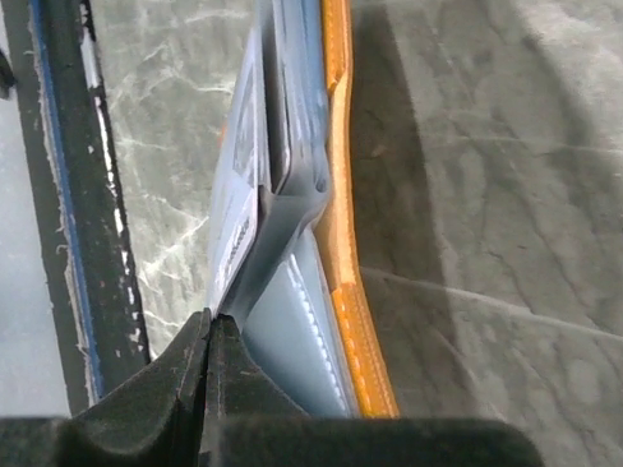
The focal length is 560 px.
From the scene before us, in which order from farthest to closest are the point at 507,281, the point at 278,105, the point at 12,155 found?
the point at 12,155 > the point at 507,281 > the point at 278,105

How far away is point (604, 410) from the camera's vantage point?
0.134 metres

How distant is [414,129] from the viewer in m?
0.162

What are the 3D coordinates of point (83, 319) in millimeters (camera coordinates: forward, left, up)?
(325, 141, -53)

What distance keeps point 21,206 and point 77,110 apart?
0.402 ft

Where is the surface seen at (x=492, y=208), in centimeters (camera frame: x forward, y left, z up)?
(14.8, -4.5, 0.6)

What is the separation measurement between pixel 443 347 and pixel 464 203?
0.041 meters

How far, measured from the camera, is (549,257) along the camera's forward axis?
14.0 cm

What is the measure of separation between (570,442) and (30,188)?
36.0cm

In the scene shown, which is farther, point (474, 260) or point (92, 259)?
point (92, 259)

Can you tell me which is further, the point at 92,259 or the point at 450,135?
the point at 92,259

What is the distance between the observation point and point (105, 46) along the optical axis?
28.6cm

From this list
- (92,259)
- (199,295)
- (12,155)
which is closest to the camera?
(199,295)

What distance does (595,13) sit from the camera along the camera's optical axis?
129 millimetres

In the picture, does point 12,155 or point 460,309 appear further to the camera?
point 12,155

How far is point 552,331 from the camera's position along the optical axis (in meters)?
0.140

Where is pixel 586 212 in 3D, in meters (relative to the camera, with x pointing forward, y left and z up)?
(0.133, -0.061, 0.004)

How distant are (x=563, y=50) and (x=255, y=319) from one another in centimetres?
9.2

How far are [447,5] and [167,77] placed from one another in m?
0.137

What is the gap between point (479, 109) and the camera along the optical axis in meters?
0.149

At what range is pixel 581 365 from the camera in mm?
136

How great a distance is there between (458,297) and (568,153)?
4.5 centimetres

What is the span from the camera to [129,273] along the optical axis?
0.287 meters
